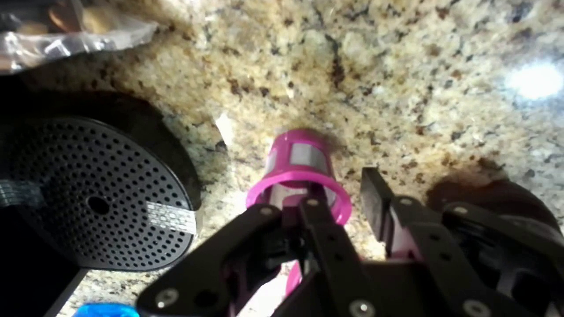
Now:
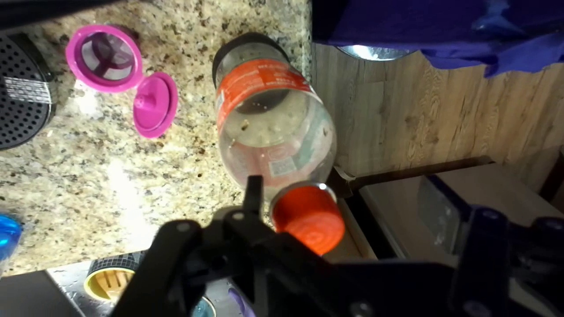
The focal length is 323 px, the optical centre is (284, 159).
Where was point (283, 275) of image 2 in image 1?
on the gripper
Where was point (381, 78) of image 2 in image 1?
out of view
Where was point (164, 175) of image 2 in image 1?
hidden
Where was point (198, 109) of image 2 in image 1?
hidden
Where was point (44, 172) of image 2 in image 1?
hidden
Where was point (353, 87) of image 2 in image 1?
hidden
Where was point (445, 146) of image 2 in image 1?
out of view
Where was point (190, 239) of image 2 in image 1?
on the gripper
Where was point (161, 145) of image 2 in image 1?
hidden
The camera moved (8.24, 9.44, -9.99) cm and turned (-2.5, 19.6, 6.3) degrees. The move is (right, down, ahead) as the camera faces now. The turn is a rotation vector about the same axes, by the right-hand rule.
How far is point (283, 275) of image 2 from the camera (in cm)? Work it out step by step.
Same point in image 1: it moves with the camera, so can't triangulate
Depth by eye ≈ 8.5 cm
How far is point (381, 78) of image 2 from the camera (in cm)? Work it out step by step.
Same point in image 1: out of view, so can't triangulate
Depth by eye ≈ 141.2 cm
